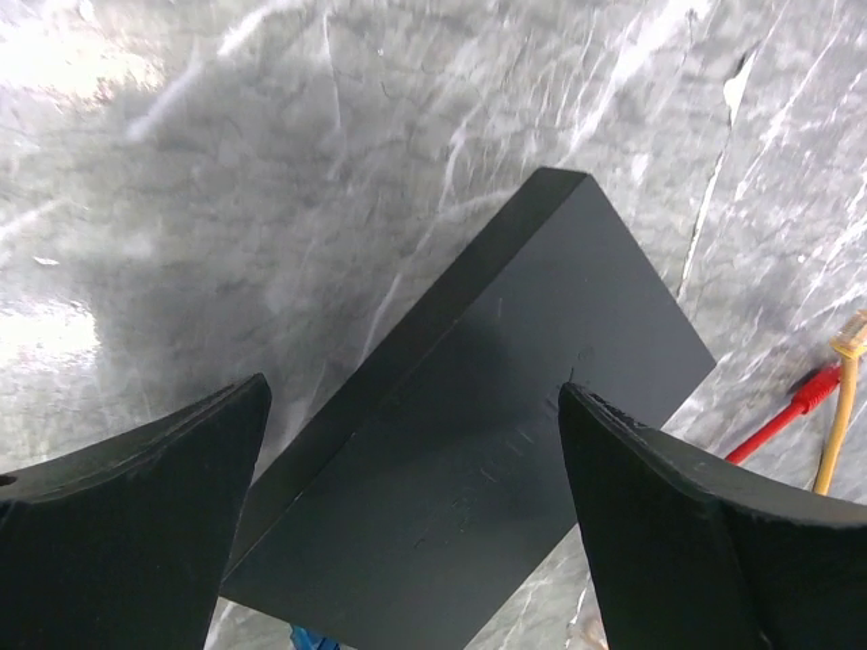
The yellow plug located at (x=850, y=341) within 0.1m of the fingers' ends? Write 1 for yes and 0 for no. 0
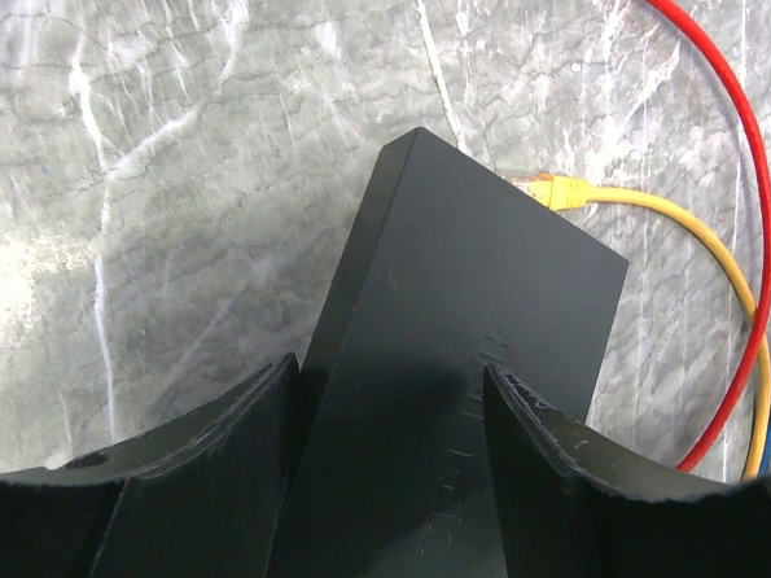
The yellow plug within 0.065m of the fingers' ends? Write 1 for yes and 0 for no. 0
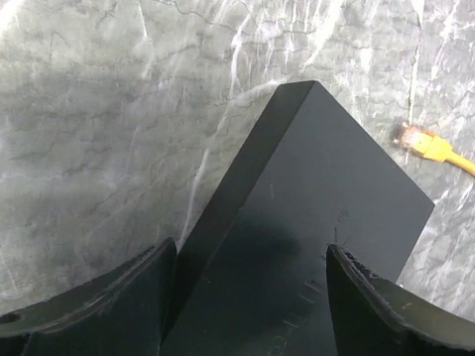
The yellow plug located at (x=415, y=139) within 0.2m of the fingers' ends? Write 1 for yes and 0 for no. 1
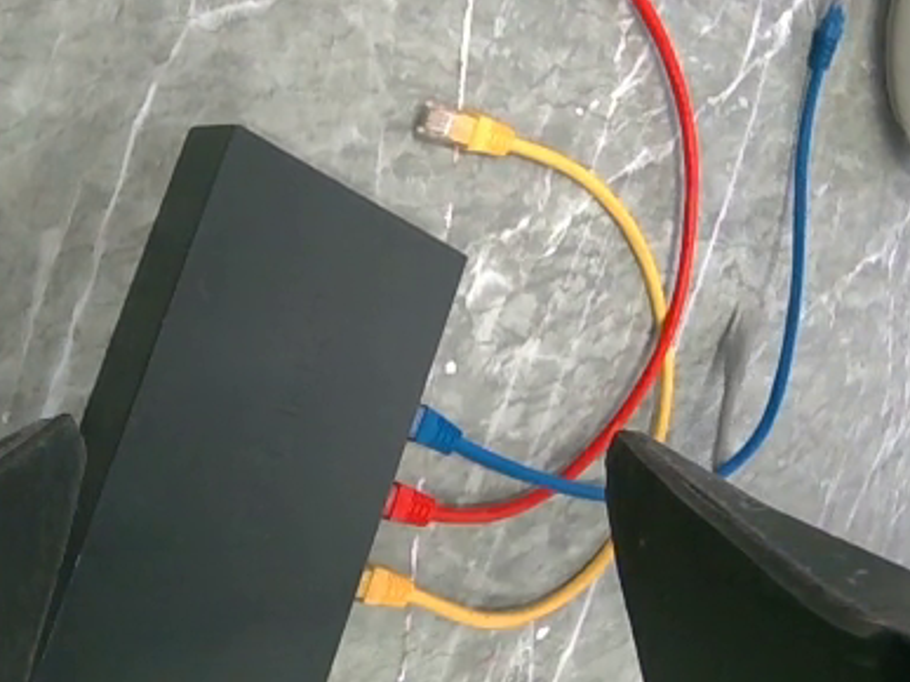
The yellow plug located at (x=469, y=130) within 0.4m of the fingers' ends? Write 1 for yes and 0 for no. 1
